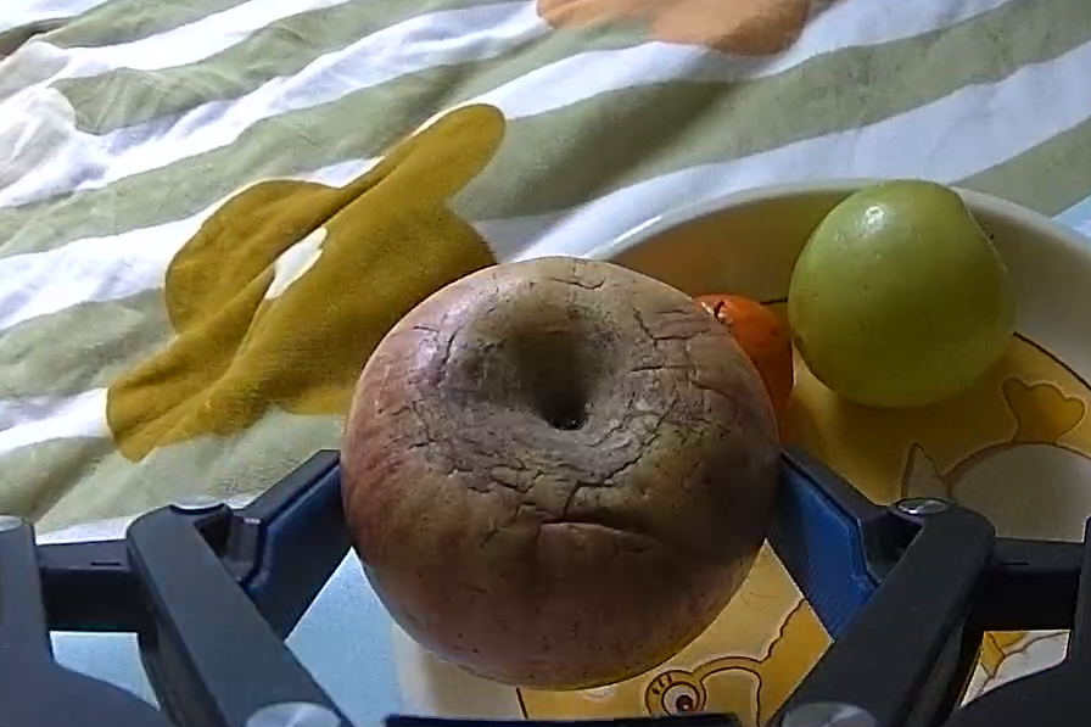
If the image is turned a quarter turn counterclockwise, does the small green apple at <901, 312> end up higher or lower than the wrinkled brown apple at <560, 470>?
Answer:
higher
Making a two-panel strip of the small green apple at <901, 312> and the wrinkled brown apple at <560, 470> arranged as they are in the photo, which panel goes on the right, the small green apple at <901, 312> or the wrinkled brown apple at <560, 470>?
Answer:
the small green apple
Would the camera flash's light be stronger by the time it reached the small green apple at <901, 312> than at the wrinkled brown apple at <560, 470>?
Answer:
no
